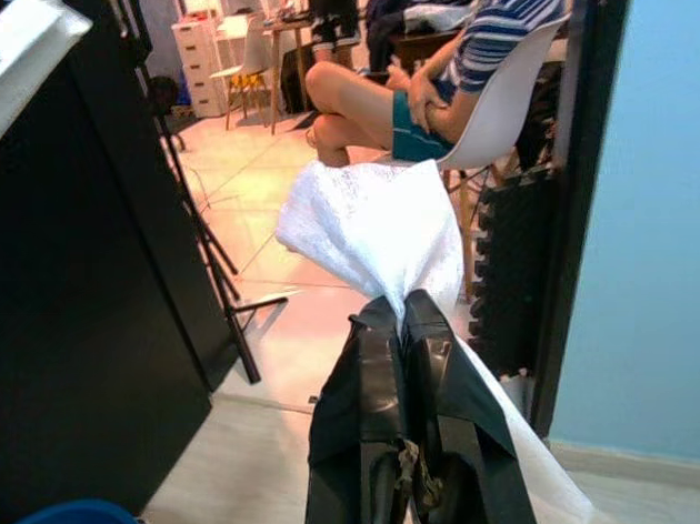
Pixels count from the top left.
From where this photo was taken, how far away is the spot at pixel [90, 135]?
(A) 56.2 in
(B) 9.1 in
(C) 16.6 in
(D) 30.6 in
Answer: D
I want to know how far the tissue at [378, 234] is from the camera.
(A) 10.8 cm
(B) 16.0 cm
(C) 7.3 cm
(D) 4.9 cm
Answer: A
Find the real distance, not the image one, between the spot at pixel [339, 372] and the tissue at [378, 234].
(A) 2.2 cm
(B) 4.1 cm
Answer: B
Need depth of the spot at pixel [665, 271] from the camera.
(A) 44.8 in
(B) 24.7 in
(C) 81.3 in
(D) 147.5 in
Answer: B
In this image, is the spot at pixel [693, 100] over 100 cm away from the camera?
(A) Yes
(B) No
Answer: B
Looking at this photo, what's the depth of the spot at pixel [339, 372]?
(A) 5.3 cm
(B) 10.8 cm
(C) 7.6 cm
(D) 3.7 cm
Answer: C
